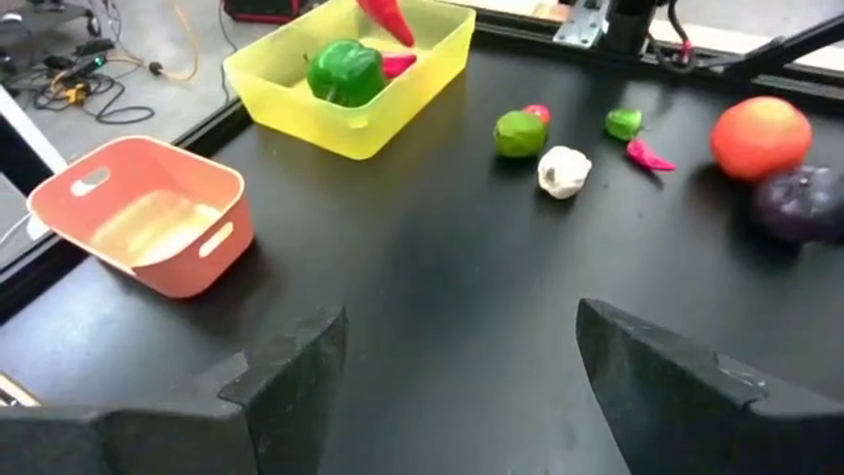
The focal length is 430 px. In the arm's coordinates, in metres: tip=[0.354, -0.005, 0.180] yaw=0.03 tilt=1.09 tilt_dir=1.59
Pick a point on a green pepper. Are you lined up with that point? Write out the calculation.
Green pepper: pixel (343, 69)
Spot straight below the gripper: below the image
Error right in the image: about -0.094 m
Error up in the image: about 0.364 m
Image right, in the arm's axes = (cos(yaw), sin(yaw)) = (cos(0.03), sin(0.03)) = (1.000, 0.030)
Image up, in the arm's axes = (-sin(yaw), cos(yaw)) = (-0.030, 1.000)
Move = error right * image right + error up * image up = -0.094 * (1.000, 0.030) + 0.364 * (-0.030, 1.000) = (-0.105, 0.361) m
Target = tip + move = (0.354, -0.005) + (-0.105, 0.361) = (0.249, 0.356) m
Distance to move = sqrt((-0.105)^2 + 0.361^2) = 0.376 m
Lined up (within 0.02 m)? 0.376 >= 0.02, so no
